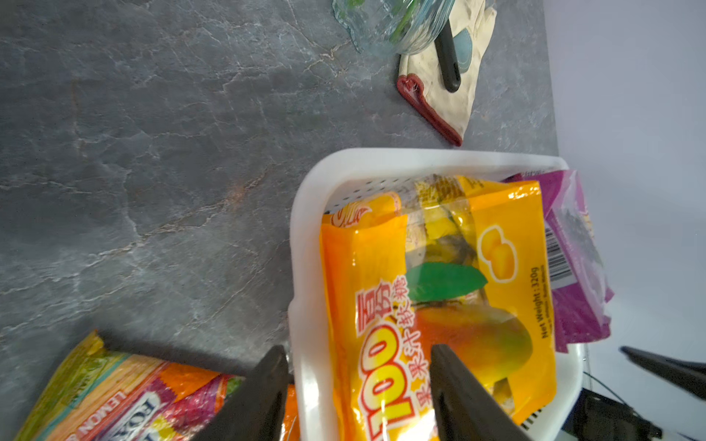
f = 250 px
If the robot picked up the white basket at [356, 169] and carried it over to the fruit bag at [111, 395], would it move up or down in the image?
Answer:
down
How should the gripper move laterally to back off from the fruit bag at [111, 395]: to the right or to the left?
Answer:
right
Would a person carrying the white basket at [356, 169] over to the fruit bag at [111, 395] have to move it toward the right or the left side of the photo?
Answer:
left
